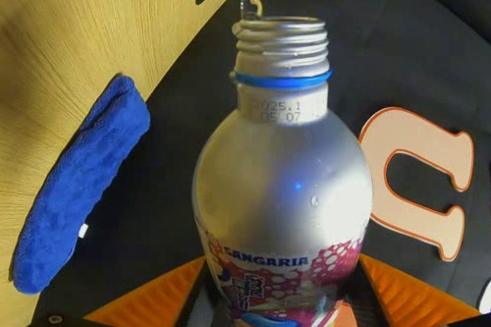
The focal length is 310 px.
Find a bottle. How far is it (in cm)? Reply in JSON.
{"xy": [284, 190], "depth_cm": 8.3}
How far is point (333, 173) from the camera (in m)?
0.087
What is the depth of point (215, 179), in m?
0.091
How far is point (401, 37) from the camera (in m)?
0.528
